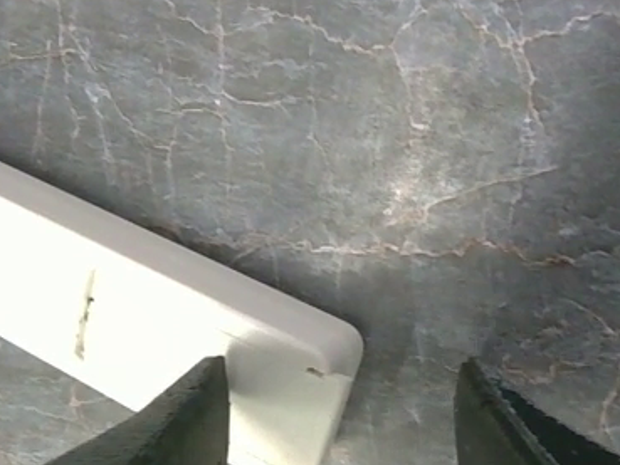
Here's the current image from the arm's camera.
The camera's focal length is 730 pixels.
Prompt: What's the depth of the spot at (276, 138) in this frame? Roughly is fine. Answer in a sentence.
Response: That's 16 centimeters.

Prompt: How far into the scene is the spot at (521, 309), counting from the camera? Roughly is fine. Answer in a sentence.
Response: It's about 14 centimeters away.

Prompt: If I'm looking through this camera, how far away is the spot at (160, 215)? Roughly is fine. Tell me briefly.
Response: Looks like 18 centimeters.

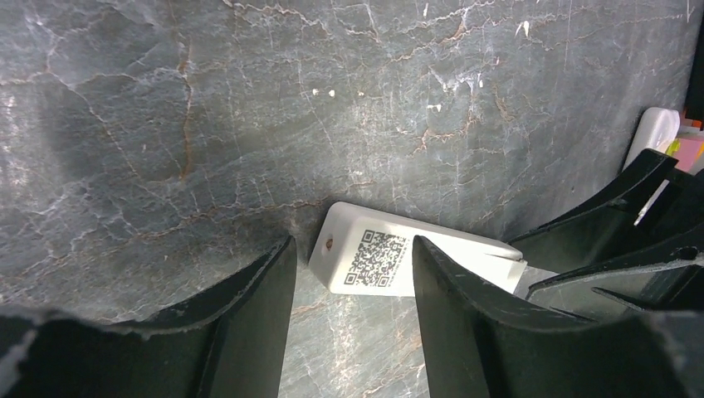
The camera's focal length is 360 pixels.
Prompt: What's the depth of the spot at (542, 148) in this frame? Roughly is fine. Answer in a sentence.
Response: That's 24 centimeters.

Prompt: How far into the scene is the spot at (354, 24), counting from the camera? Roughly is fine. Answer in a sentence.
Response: It's about 13 centimeters away.

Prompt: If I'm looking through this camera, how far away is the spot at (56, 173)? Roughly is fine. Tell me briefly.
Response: Looks like 10 centimeters.

